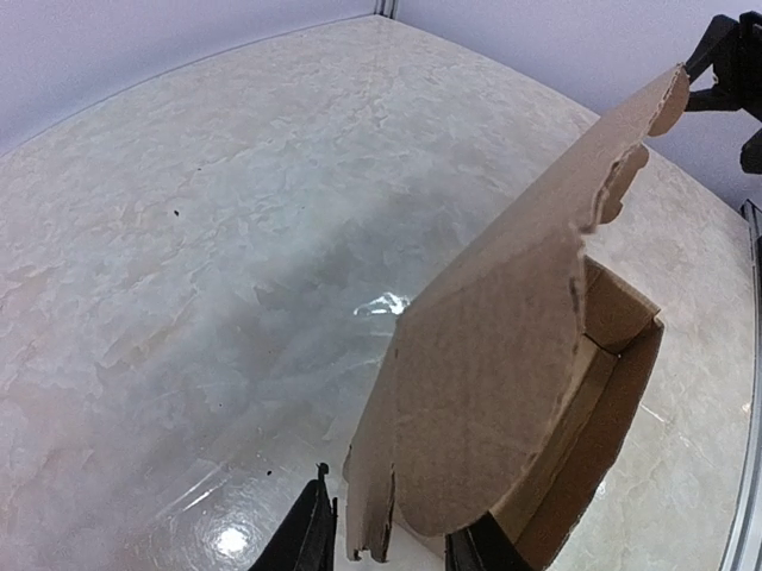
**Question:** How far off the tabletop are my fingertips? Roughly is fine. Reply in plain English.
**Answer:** The tips are 106 millimetres up.

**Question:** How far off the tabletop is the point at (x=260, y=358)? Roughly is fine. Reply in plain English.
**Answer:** It's 0 millimetres up.

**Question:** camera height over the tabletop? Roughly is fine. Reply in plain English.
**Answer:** The camera is at 210 millimetres.

